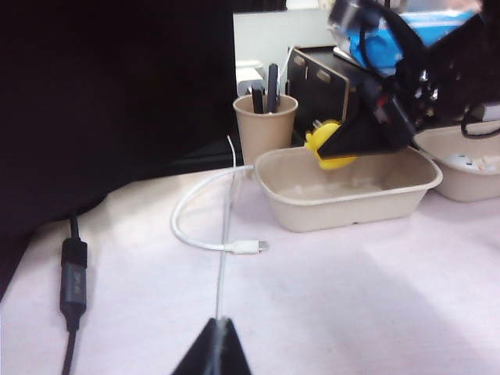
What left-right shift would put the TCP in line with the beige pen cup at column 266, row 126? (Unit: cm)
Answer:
right 1.7 centimeters
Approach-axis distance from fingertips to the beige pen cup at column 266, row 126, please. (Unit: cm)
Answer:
~31.0 centimeters
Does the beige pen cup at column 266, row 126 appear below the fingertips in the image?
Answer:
no
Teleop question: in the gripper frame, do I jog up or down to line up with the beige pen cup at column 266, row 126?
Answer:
down
